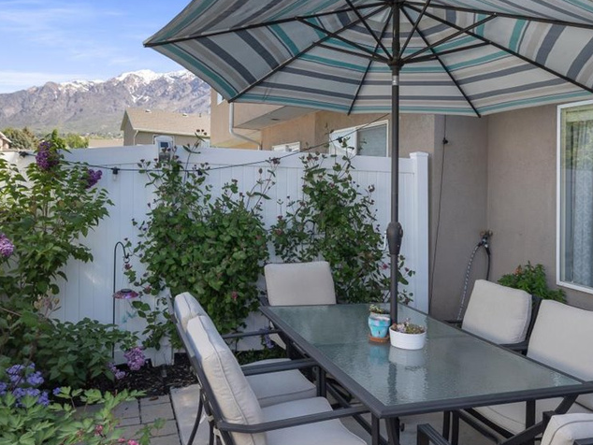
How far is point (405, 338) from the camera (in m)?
3.25
